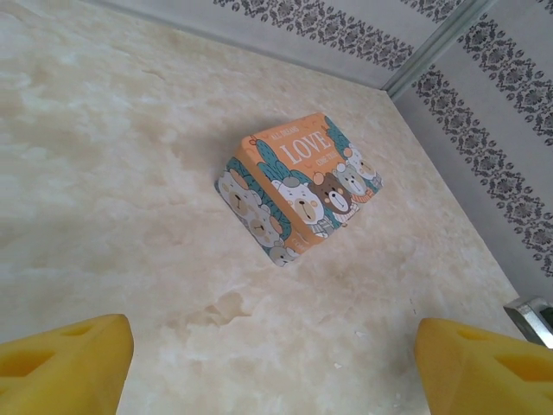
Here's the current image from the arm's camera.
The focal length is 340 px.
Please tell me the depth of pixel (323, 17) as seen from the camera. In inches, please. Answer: About 25.3 inches.
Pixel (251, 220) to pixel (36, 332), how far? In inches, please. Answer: approx 8.1 inches
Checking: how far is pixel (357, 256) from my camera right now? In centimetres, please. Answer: I'd estimate 44.6 centimetres.
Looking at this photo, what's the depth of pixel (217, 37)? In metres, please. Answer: The camera is 0.596 metres from pixel (217, 37).
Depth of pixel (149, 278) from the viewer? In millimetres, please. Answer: That's 290 millimetres.
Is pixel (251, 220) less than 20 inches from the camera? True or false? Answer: true
